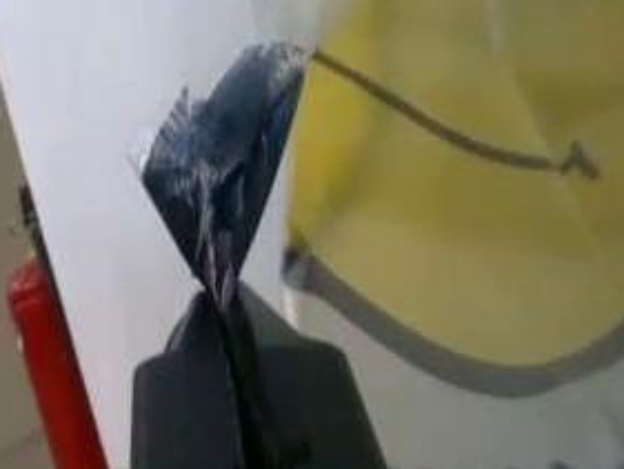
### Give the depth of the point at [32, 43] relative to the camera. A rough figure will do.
around 31 in

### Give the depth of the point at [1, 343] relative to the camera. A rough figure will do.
around 82 in

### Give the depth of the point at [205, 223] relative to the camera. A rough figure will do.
around 5 in

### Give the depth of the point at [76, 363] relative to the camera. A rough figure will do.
around 38 in

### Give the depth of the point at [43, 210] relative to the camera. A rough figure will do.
around 35 in

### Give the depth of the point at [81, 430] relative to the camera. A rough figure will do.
around 38 in

